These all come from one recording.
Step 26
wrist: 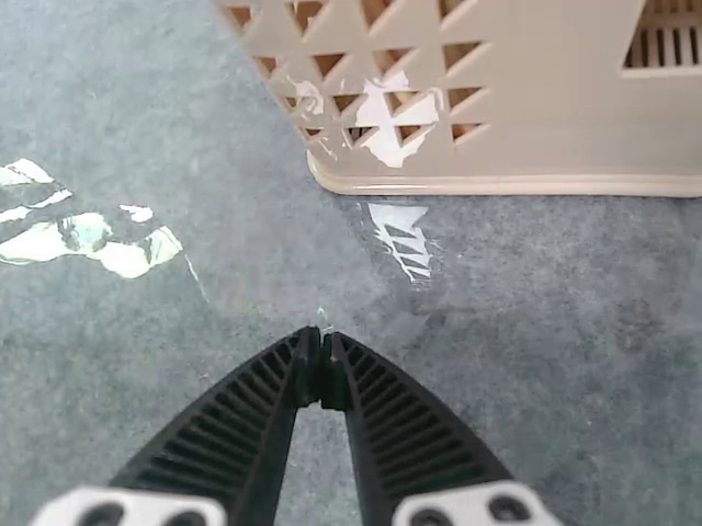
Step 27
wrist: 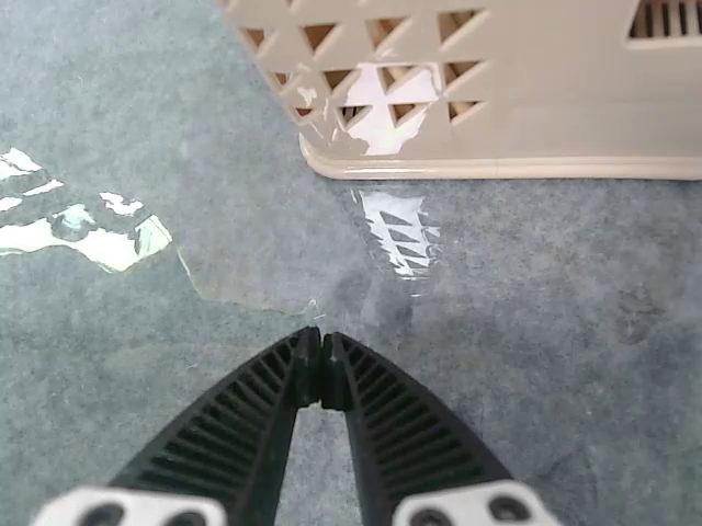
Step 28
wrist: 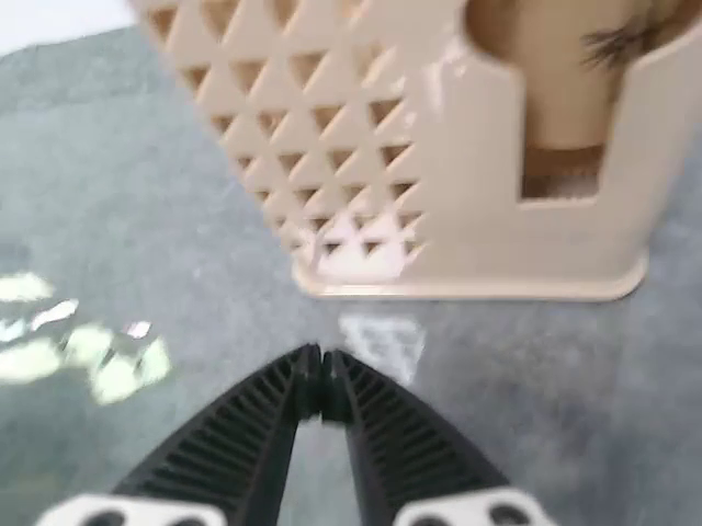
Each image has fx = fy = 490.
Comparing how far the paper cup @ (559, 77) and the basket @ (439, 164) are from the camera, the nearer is the paper cup.
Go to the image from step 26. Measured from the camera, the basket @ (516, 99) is 12.7 cm away.
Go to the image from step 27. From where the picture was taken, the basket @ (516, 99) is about 13.0 cm away.
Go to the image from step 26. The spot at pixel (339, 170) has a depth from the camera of 17.7 cm.
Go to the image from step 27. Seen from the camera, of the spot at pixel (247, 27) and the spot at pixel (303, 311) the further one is the spot at pixel (303, 311).
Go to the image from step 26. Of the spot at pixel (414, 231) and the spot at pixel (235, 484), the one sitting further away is the spot at pixel (414, 231).
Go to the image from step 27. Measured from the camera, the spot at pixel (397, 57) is 12.0 cm away.
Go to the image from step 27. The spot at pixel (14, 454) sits 17.6 cm from the camera.
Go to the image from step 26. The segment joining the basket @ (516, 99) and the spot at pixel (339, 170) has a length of 6.9 cm.
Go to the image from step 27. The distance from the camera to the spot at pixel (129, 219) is 19.8 cm.
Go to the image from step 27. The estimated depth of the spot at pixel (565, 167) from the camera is 15.7 cm.
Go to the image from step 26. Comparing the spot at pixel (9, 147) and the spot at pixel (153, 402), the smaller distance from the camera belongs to the spot at pixel (153, 402).
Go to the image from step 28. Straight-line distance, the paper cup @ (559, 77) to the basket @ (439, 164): 4.0 cm.
